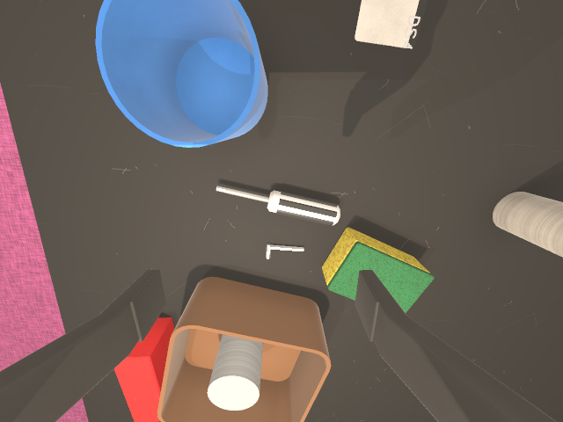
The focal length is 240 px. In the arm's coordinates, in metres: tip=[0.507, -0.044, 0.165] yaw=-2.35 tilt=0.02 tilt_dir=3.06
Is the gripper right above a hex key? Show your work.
Hex key: at (281, 247)
Going straight down, the gripper lands at: (269, 203)
Error right in the image ≈ 0.010 m
Error up in the image ≈ -0.059 m
Image right, in the arm's axes = (cos(yaw), sin(yaw)) = (cos(-2.35), sin(-2.35)) = (-0.703, -0.711)
Image up, in the arm's axes = (-sin(yaw), cos(yaw)) = (0.711, -0.703)
Move = error right × image right + error up × image up = 0.010 × (-0.703, -0.711) + (-0.059) × (0.711, -0.703) = (-0.049, 0.034) m
New position = tip + move = (0.507, -0.044) + (-0.049, 0.034) = (0.458, -0.010) m
Length of the move = √((-0.049)² + 0.034²) = 0.060 m
Lined up (within 0.02 m)? 0.060 ≥ 0.02, so no
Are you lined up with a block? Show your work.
Block: at (146, 371)
Going straight down, the gripper lands at: (269, 203)
Error right in the image ≈ -0.138 m
Error up in the image ≈ -0.182 m
Image right, in the arm's axes = (cos(yaw), sin(yaw)) = (cos(-2.35), sin(-2.35)) = (-0.703, -0.711)
Image up, in the arm's axes = (-sin(yaw), cos(yaw)) = (0.711, -0.703)
Move = error right × image right + error up × image up = -0.138 × (-0.703, -0.711) + (-0.182) × (0.711, -0.703) = (-0.032, 0.226) m
New position = tip + move = (0.507, -0.044) + (-0.032, 0.226) = (0.475, 0.182) m
Length of the move = √((-0.032)² + 0.226²) = 0.228 m
Lined up (within 0.02 m)? 0.228 ≥ 0.02, so no
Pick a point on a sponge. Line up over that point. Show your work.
Sponge: at (378, 258)
Going straight down, the gripper lands at: (269, 203)
Error right in the image ≈ 0.106 m
Error up in the image ≈ -0.052 m
Image right, in the arm's axes = (cos(yaw), sin(yaw)) = (cos(-2.35), sin(-2.35)) = (-0.703, -0.711)
Image up, in the arm's axes = (-sin(yaw), cos(yaw)) = (0.711, -0.703)
Move = error right × image right + error up × image up = 0.106 × (-0.703, -0.711) + (-0.052) × (0.711, -0.703) = (-0.111, -0.039) m
New position = tip + move = (0.507, -0.044) + (-0.111, -0.039) = (0.396, -0.083) m
Length of the move = √((-0.111)² + (-0.039)²) = 0.118 m
Lined up to begin with (within 0.02 m)? 0.118 ≥ 0.02, so no
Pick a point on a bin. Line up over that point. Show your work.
Bin: at (252, 321)
Going straight down, the gripper lands at: (269, 203)
Error right in the image ≈ -0.018 m
Error up in the image ≈ -0.115 m
Image right, in the arm's axes = (cos(yaw), sin(yaw)) = (cos(-2.35), sin(-2.35)) = (-0.703, -0.711)
Image up, in the arm's axes = (-sin(yaw), cos(yaw)) = (0.711, -0.703)
Move = error right × image right + error up × image up = -0.018 × (-0.703, -0.711) + (-0.115) × (0.711, -0.703) = (-0.069, 0.094) m
New position = tip + move = (0.507, -0.044) + (-0.069, 0.094) = (0.438, 0.050) m
Length of the move = √((-0.069)² + 0.094²) = 0.117 m
Lined up to begin with (within 0.02 m)? 0.117 ≥ 0.02, so no
